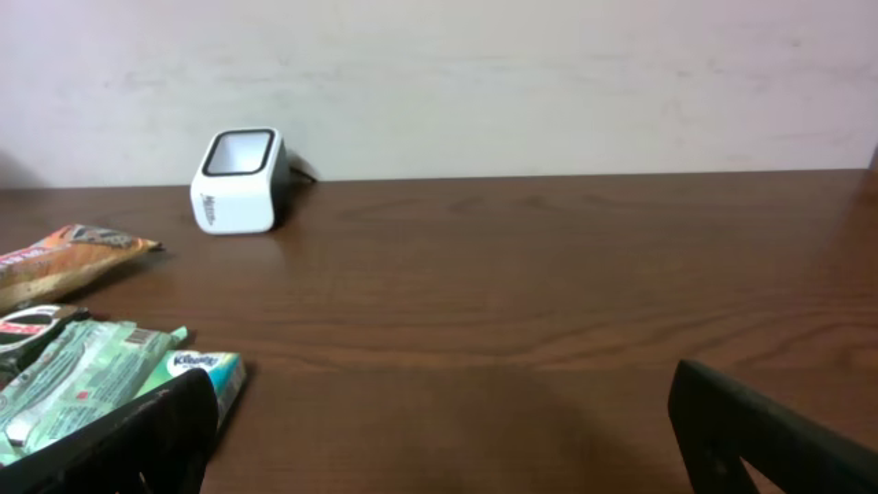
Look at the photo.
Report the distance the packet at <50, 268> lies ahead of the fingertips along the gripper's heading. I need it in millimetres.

roughly 257 millimetres

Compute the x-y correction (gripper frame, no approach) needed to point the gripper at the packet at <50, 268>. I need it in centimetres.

left 32.7 centimetres, then down 10.1 centimetres

